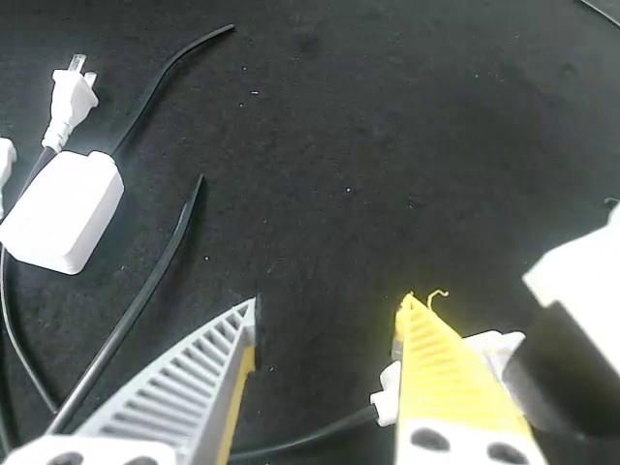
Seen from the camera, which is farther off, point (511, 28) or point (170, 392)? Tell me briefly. Point (511, 28) is further away.
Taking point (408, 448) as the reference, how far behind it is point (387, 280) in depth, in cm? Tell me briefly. 12.6 centimeters, approximately.
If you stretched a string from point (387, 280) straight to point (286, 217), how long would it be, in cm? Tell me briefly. About 5.6 centimeters, straight-line.
